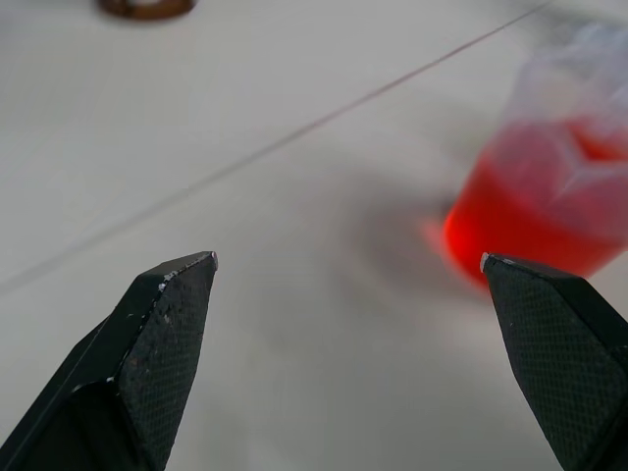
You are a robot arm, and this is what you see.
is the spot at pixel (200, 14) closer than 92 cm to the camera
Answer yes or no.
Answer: yes
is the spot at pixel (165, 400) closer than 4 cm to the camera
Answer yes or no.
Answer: no
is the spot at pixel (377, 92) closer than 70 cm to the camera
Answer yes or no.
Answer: yes
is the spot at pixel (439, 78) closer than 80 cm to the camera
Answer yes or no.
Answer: yes
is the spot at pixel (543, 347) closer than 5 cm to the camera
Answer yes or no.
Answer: no
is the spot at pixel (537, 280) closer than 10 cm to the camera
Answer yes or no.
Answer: yes
